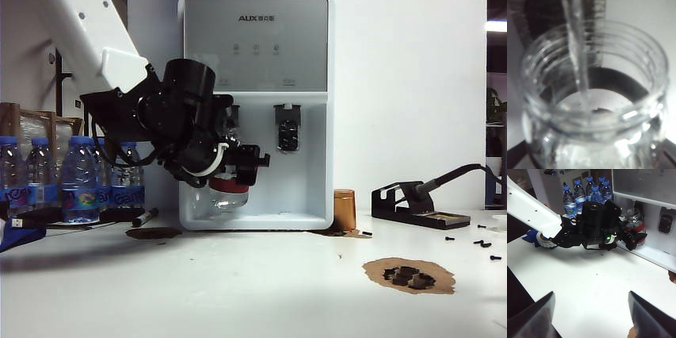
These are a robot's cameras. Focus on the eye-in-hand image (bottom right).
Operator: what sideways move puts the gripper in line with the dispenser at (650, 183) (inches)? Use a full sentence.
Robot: The off-center distance of the dispenser at (650, 183) from the gripper centerline is 5.9 in right.
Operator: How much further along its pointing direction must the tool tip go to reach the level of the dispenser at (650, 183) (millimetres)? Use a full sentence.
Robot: Ignoring sideways offset, the dispenser at (650, 183) is ahead of the fingertips along the approach axis by 361 mm.
